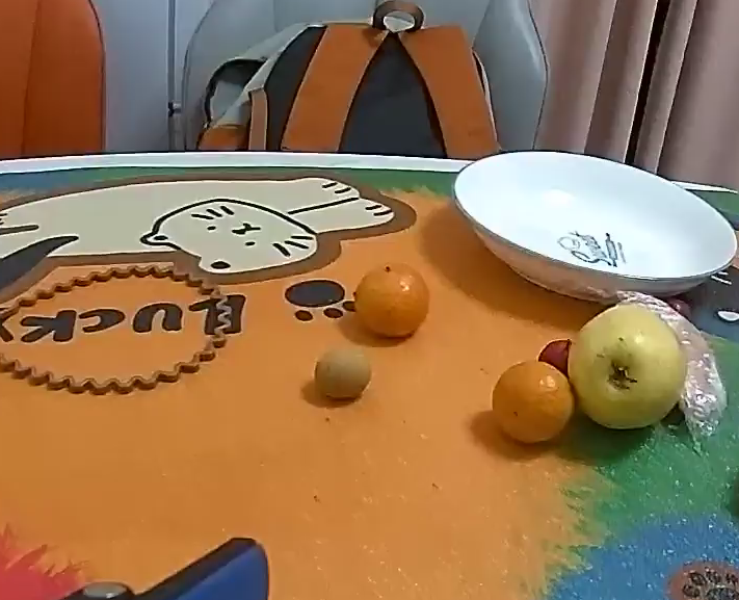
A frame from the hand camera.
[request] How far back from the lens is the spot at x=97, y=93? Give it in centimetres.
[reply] 105.4 cm.
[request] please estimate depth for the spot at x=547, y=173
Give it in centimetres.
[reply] 59.5 cm.
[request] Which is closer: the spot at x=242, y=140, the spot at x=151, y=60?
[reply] The spot at x=242, y=140.
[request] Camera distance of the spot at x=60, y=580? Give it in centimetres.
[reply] 28.2 cm.
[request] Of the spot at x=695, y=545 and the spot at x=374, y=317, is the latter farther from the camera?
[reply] Yes.
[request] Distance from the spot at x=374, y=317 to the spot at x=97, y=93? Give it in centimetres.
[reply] 81.0 cm.
